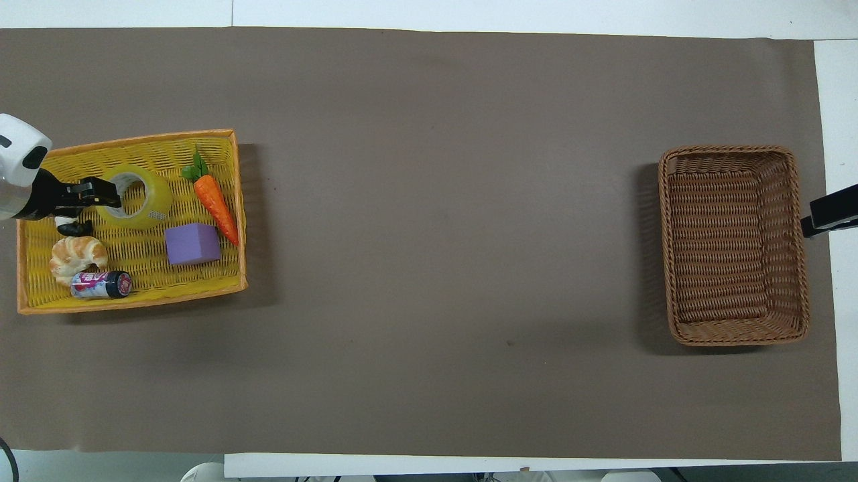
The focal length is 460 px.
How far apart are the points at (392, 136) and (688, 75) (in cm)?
58.0
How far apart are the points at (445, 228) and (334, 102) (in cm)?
32.3
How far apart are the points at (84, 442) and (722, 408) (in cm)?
113.7
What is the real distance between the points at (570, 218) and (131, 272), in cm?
81.1
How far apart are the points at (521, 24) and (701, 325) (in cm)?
65.1
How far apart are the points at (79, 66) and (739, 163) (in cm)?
125.2
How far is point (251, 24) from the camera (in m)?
0.885
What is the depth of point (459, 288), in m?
0.845
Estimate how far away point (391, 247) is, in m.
0.852
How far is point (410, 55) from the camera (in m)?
0.880
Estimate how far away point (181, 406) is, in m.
0.816
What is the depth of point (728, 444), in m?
0.819
